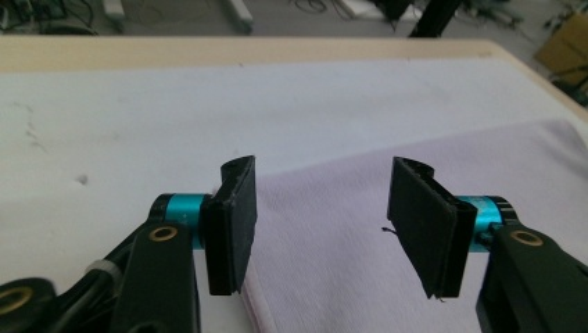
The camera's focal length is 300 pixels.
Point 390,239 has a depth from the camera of 0.183 m.
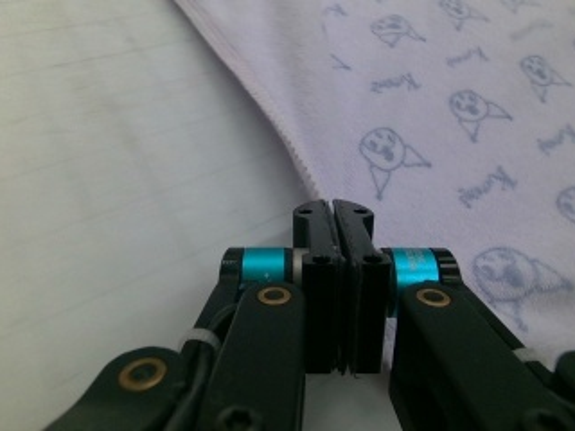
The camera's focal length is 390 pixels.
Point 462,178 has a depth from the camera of 0.142 m.
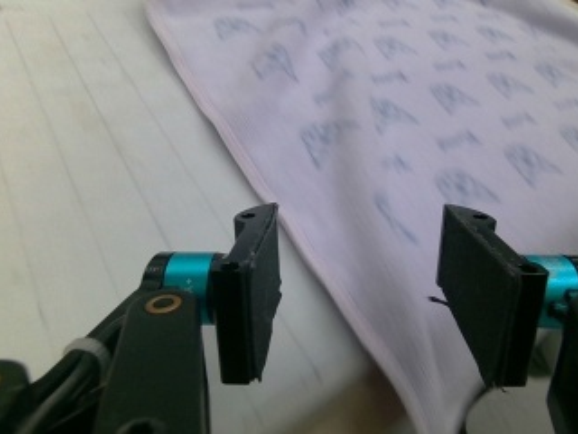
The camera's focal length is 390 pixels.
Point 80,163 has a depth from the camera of 0.161 m.
